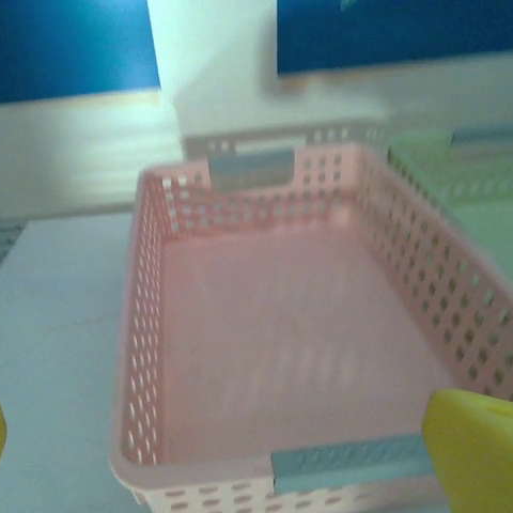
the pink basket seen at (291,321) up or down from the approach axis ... Down.
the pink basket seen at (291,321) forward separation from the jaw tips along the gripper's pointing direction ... 20.4 centimetres.
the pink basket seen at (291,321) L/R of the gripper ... Right.
